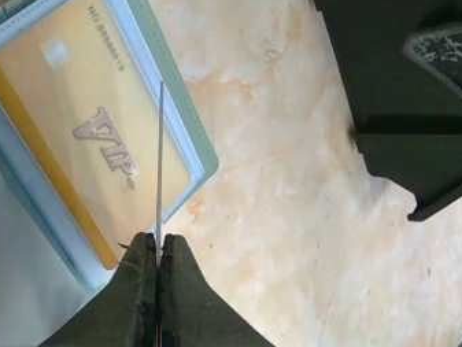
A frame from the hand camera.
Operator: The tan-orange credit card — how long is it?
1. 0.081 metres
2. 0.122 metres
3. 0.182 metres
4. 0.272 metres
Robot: 1
